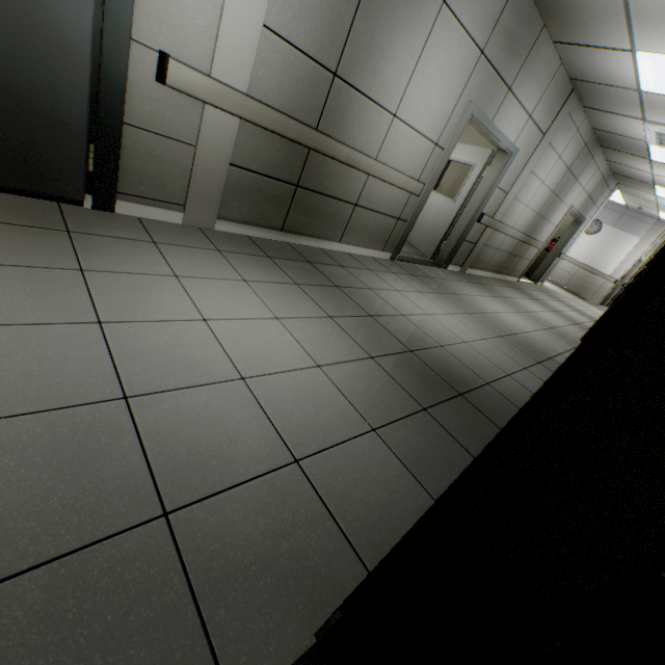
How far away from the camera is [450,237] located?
6129 millimetres

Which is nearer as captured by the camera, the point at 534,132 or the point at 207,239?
the point at 207,239

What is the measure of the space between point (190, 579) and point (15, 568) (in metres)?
0.40

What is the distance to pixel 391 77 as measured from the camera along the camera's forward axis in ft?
11.0

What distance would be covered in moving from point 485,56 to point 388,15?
165cm

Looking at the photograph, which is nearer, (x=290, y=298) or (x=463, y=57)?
(x=290, y=298)

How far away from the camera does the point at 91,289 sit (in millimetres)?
1733

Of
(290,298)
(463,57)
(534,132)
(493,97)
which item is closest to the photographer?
(290,298)

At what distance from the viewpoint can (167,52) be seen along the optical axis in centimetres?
225

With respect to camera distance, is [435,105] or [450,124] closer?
[435,105]

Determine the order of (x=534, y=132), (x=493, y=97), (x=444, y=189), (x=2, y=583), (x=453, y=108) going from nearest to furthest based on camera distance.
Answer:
(x=2, y=583)
(x=453, y=108)
(x=493, y=97)
(x=534, y=132)
(x=444, y=189)

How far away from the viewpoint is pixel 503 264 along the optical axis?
26.4 ft

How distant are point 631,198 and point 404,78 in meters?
10.9

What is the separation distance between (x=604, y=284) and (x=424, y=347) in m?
13.4

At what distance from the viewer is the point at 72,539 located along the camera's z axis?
868mm

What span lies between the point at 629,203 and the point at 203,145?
13.7 m

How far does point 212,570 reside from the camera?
0.93 metres

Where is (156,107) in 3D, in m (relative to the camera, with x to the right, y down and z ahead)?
(-1.27, -1.62, 2.39)

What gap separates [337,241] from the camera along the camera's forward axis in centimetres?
427

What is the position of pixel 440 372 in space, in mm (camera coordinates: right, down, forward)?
(829, 309, 2564)

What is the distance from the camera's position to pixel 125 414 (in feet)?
4.01

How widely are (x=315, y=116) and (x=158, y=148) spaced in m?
1.44

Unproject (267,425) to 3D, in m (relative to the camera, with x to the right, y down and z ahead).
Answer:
(-0.28, 0.40, 1.45)
